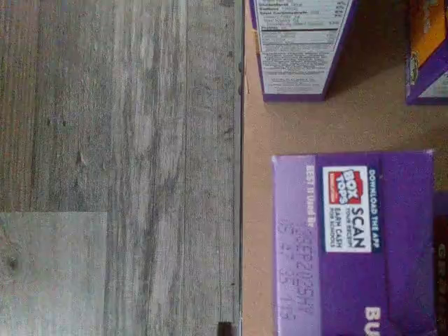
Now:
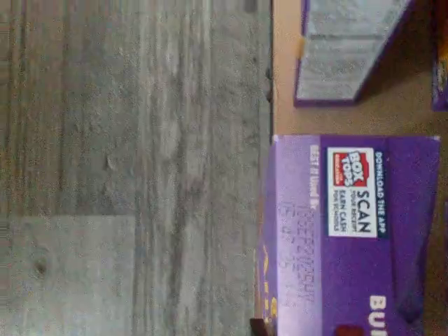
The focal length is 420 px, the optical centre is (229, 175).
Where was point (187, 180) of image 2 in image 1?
[160, 175]
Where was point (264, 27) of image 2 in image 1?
[239, 21]
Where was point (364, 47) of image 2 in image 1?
[321, 41]
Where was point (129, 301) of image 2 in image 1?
[100, 297]
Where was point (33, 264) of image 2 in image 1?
[5, 259]
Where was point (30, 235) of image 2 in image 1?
[2, 230]
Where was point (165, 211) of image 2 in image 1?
[138, 207]
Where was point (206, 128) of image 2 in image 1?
[180, 123]
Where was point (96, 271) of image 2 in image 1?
[68, 267]
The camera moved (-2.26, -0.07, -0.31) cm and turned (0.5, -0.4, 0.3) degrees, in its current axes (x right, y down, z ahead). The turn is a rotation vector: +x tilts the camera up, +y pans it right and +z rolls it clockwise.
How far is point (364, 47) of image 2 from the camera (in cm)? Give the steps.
Match in image 1: (321, 41)
Lens distortion: small
Corrected for the turn = (321, 41) rotated by (-0.5, 0.4, -0.3) degrees = (323, 44)
Disparity in x = 323 - 364 = -41 px
Pixels from centre = 323 - 229 = 94 px
Depth = (focal length · move right - pixels from centre · move ahead) / disparity = (420 · (-2.26) - 94 · (-0.31)) / (-41) = (-949.2 - (-29.14)) / (-41) = -920.06 / (-41) = 22.4 cm
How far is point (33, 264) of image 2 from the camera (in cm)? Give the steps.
Match in image 1: (5, 259)
Lens distortion: small
Corrected for the turn = (5, 259) rotated by (-0.5, 0.4, -0.3) degrees = (9, 264)
Disparity in x = 9 - 33 = -24 px
Pixels from centre = 9 - 229 = -220 px
Depth = (focal length · move right - pixels from centre · move ahead) / disparity = (420 · (-2.26) - (-220) · (-0.31)) / (-24) = (-949.2 - 68.2) / (-24) = -1017.4 / (-24) = 42.4 cm
